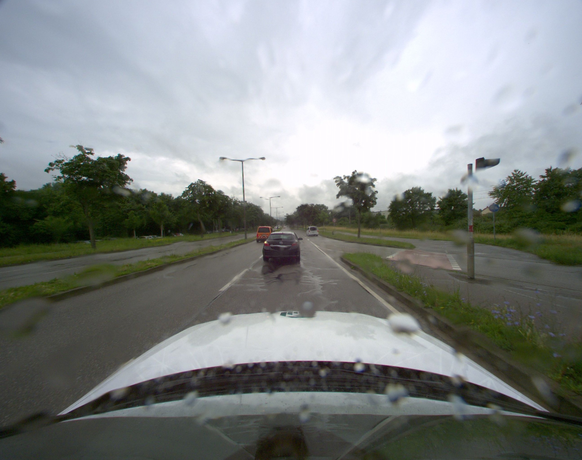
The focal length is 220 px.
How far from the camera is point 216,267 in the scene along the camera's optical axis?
8991mm

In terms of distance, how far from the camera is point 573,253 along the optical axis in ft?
30.9

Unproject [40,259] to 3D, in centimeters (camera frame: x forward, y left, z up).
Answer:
(1510, 1764, -208)

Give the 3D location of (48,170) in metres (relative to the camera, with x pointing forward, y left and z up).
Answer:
(17.64, 19.95, 4.68)

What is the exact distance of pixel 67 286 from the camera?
537 centimetres

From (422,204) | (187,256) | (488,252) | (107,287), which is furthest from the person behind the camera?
(422,204)

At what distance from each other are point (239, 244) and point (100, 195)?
45.4ft

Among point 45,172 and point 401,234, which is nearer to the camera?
point 45,172

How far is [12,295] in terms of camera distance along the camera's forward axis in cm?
445

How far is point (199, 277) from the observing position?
6.95m

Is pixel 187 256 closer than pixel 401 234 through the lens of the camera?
Yes

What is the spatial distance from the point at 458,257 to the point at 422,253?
1.95 metres

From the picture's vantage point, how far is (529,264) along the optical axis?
365 inches

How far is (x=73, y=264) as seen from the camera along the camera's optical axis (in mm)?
12214

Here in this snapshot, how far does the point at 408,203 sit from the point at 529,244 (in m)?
42.4

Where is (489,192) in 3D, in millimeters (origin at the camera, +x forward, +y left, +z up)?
(42529, -38027, 6929)

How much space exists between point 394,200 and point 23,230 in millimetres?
72103

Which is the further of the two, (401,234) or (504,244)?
(401,234)

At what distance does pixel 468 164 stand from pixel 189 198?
4379 cm

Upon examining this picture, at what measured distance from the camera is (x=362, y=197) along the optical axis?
24.8 metres

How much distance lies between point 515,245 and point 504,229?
1159 inches

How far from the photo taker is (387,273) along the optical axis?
6196 millimetres

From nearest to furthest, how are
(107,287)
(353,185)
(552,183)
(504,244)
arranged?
(107,287), (504,244), (353,185), (552,183)
